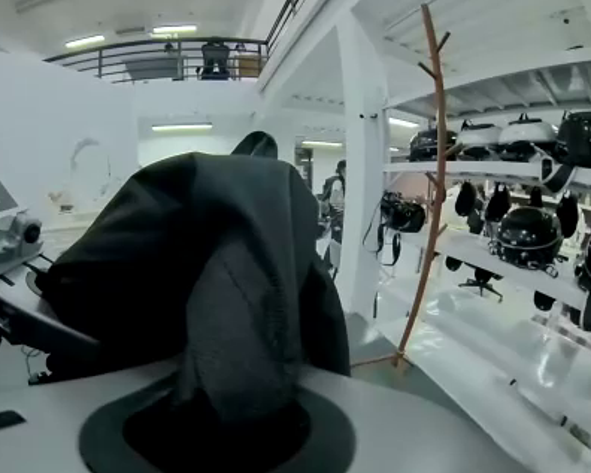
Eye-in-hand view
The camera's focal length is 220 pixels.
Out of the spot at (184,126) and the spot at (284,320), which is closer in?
spot at (284,320)
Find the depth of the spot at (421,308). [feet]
4.6
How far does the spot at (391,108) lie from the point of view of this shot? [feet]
4.8
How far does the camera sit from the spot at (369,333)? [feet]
5.4
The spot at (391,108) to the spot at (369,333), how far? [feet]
5.2
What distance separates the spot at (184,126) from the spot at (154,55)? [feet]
4.9
